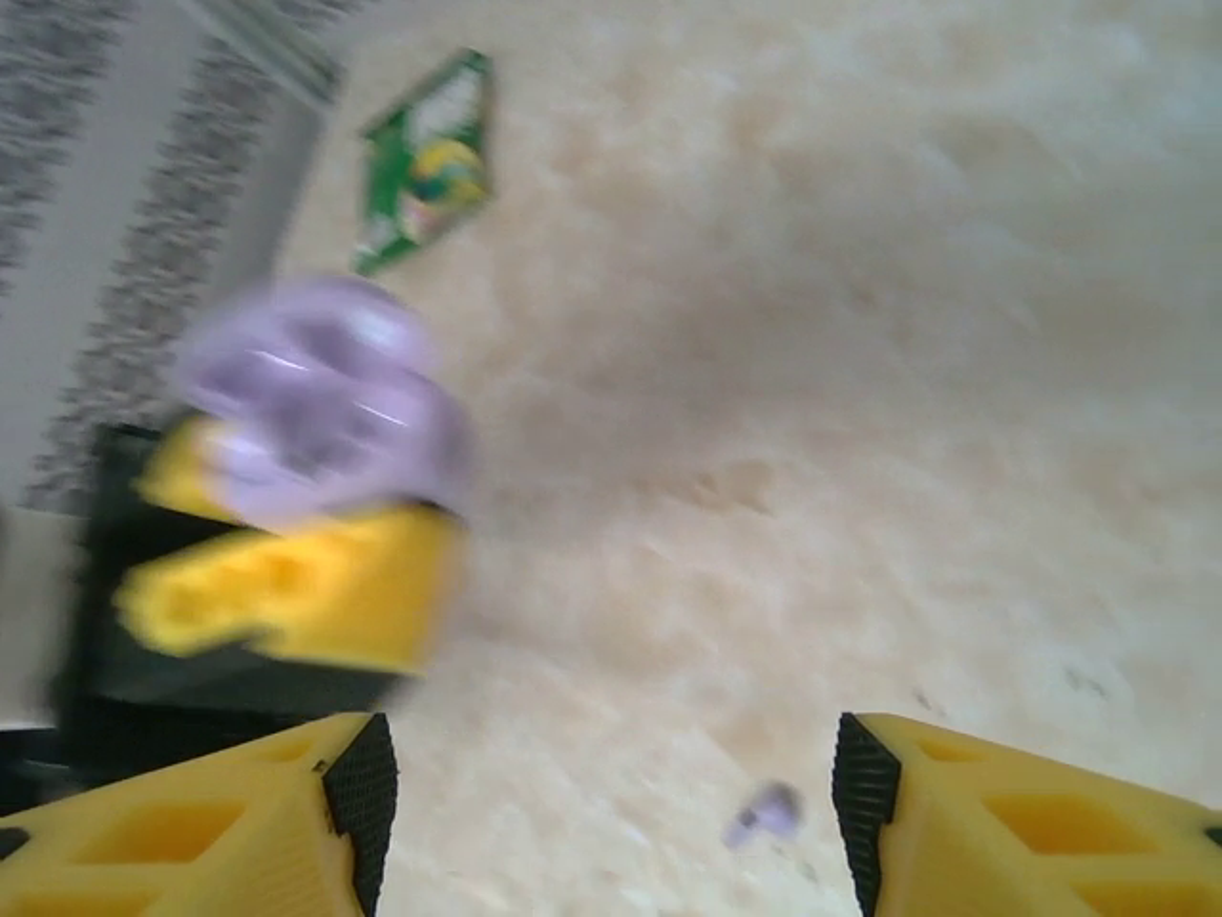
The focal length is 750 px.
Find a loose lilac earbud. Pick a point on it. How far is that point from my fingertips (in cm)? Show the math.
Where the fingertips would meet: at (616, 750), depth ~ 9.3 cm
Loose lilac earbud: at (768, 816), depth ~ 30.9 cm
Ahead = object depth - fingertip depth = 30.9 - 9.3 = 21.6 cm
Right of the fingertips ~ 6.4 cm
Down from the fingertips ~ 10.9 cm
Straight-line distance = sqrt(ahead**2 + right**2 + down**2) = sqrt(21.6**2 + 6.4**2 + 10.9**2) = 25.0 cm
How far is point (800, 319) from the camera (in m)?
0.37
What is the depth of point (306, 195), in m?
0.72
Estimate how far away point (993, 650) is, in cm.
28.3
